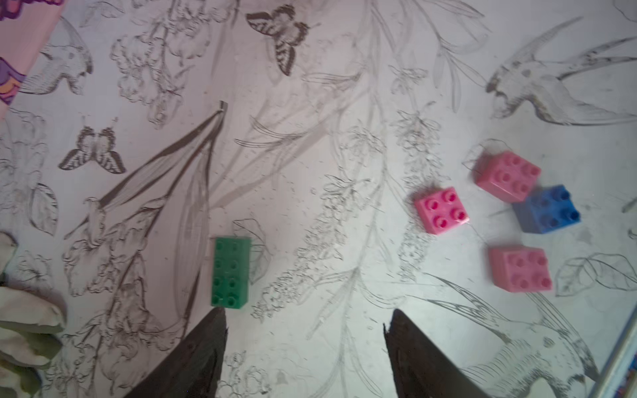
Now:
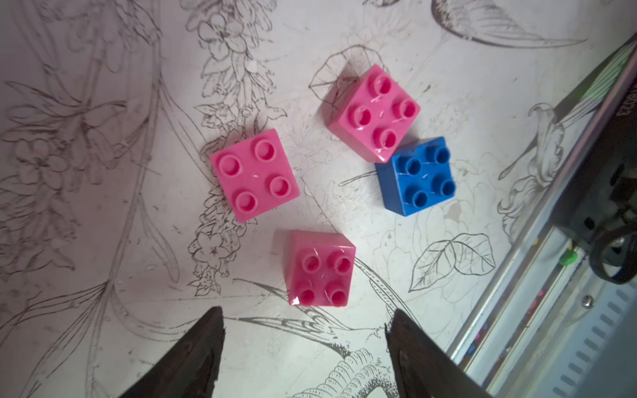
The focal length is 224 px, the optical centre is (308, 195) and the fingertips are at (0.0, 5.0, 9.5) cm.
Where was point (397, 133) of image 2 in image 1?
[528, 184]
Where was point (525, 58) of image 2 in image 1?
[620, 129]
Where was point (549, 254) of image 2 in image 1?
out of view
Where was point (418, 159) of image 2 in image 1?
[547, 198]
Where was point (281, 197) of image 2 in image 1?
[460, 220]
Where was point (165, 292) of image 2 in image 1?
[385, 277]
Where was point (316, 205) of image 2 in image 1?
[472, 229]
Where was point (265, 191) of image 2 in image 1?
[451, 217]
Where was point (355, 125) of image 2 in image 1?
[500, 181]
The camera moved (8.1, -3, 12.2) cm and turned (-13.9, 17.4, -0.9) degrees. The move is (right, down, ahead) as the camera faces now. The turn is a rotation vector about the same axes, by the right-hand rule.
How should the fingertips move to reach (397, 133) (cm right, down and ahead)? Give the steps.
Match in image 1: (528, 184)
Lens distortion: small
With the camera's turn undone = (528, 184) rotated by (13.9, -17.4, 0.9) degrees = (428, 138)
Disparity in x = 428 − 397 = 31 px
Pixels from centre = 428 − 308 = 120 px
Depth = (focal length × move right − pixels from centre × move ahead) ÷ disparity = (224 × 8.1 − 120 × 12.2) ÷ 31 = (1814.4 − 1464) ÷ 31 = 350.4 ÷ 31 = 11.3 cm
Right of the camera ≈ 4.5 cm
Down from the camera ≈ -2.9 cm
From the fingertips = (right, down, depth) − fingertips = (4.5, -2.9, 11.3) − (0.0, 5.0, 9.5) = (4.5, -7.9, 1.8) cm
Between the fingers? no
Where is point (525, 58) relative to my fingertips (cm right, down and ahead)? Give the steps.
Match in image 1: (620, 129)
Lens distortion: small
With the camera's turn undone = (620, 129) rotated by (13.9, -17.4, 0.9) degrees = (493, 97)
Disparity in y = 97 − 58 = 39 px
Pixels from centre = 97 − 195 = -98 px
Depth = (focal length × move down − pixels from centre × move ahead) ÷ disparity = (224 × (-3) − (-98) × 12.2) ÷ 39 = (-672 − (-1195.6)) ÷ 39 = 523.6 ÷ 39 = 13.4 cm
Right of the camera ≈ 13.1 cm
Down from the camera ≈ -7.7 cm
From the fingertips = (right, down, depth) − fingertips = (13.1, -7.7, 13.4) − (0.0, 5.0, 9.5) = (13.1, -12.7, 3.9) cm
Between the fingers? no
